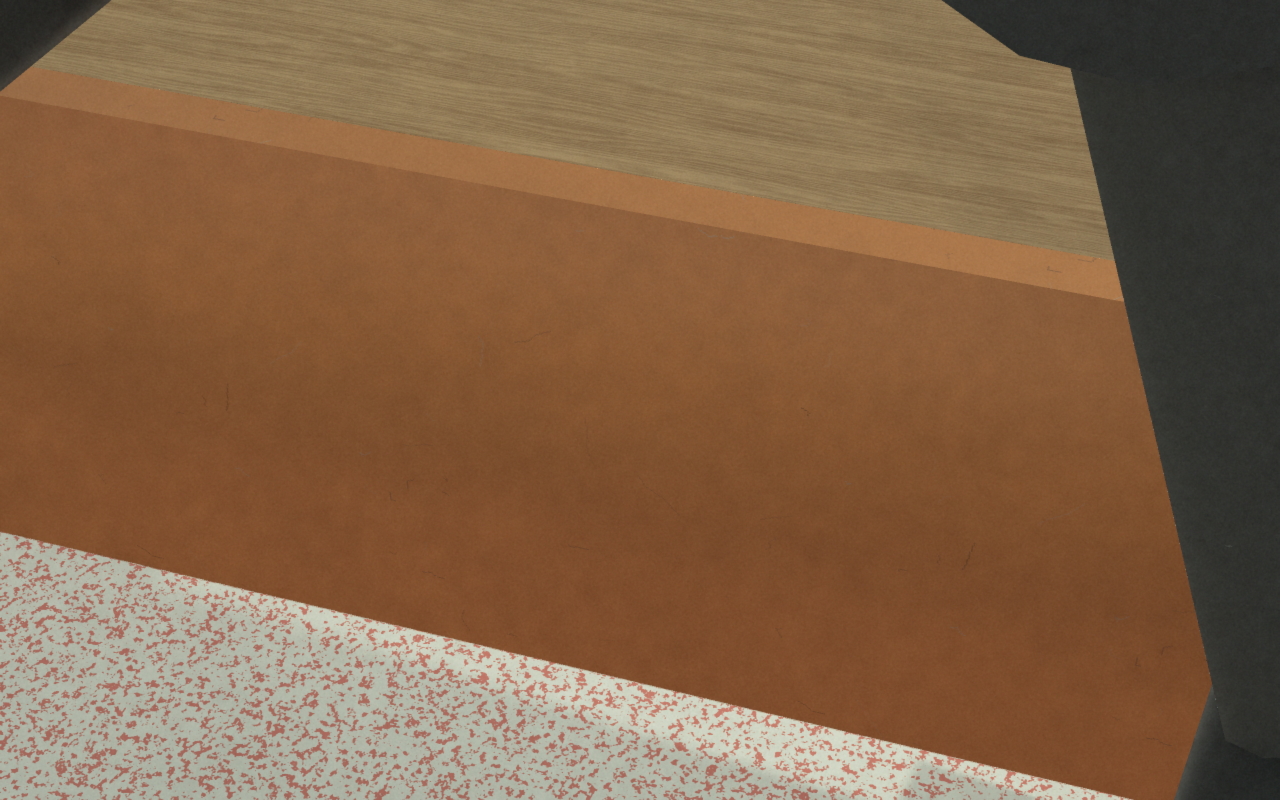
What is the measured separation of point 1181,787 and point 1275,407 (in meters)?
0.140

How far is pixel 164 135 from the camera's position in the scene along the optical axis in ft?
2.396

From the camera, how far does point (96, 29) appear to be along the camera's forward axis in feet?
8.408

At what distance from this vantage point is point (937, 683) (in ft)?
2.625

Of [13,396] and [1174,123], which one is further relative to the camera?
[13,396]

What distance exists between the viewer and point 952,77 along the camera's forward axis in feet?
8.109

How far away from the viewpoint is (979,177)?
2.323 m

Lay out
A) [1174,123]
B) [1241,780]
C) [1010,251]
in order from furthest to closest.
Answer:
1. [1010,251]
2. [1241,780]
3. [1174,123]

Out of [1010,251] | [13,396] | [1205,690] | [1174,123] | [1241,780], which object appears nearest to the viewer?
[1174,123]

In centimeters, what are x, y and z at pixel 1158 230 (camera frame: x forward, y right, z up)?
(39.0, 9.9, 3.2)

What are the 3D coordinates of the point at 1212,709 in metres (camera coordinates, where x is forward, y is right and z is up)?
(0.513, 0.144, -0.078)

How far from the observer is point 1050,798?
647 mm

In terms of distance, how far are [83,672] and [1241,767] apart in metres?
0.390

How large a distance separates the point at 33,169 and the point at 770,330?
0.931ft

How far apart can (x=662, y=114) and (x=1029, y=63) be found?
0.460m

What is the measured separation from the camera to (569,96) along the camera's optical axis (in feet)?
8.029

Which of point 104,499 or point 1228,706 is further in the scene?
point 104,499

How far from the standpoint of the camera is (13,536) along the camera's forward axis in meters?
0.734

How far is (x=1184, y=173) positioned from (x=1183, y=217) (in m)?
0.010

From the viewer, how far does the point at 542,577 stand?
0.830 metres

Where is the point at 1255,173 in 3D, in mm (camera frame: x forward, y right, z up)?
(370, 111, 41)

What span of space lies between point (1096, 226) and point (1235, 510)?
1882mm
